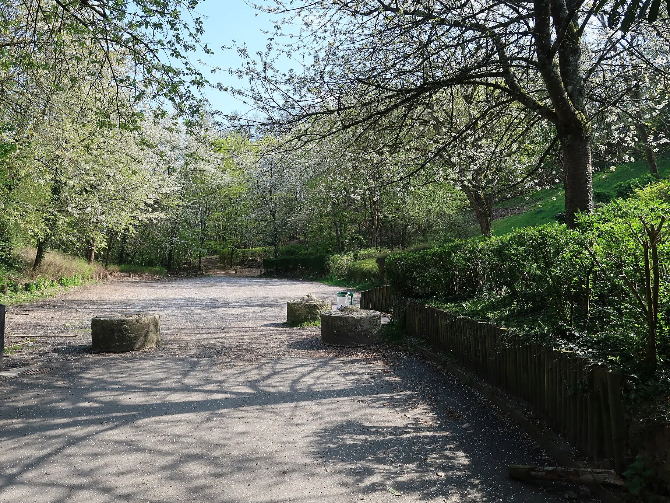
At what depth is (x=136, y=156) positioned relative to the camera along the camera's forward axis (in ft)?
56.7

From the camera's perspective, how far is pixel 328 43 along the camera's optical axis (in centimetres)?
734

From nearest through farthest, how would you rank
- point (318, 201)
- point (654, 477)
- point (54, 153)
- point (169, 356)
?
point (654, 477) → point (169, 356) → point (54, 153) → point (318, 201)

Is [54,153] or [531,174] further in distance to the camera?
[54,153]

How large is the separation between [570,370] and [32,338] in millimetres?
9691

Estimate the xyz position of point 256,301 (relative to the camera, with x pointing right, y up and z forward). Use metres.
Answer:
(-3.21, -2.04, 17.05)

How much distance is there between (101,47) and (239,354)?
18.8ft

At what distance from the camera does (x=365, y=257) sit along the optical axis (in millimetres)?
25208

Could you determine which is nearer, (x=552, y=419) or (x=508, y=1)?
(x=552, y=419)

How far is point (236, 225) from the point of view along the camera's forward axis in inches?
1595

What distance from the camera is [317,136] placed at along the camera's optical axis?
7.48 m

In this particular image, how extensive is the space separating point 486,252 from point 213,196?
115 feet

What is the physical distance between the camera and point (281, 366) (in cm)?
684

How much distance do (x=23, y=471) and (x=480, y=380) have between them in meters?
4.69

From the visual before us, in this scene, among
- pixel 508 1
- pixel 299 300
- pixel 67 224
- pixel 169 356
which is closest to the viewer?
pixel 508 1

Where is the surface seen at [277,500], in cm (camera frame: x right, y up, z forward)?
(-41, -175, 297)

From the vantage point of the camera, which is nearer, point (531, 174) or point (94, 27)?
point (94, 27)

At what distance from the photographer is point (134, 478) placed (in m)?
3.22

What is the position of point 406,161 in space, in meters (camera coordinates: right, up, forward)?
(2.06, 2.61, 12.40)

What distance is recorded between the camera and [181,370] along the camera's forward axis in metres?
6.45

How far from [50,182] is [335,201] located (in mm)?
17932

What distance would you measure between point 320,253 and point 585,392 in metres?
31.3

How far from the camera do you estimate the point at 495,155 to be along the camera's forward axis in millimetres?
10977
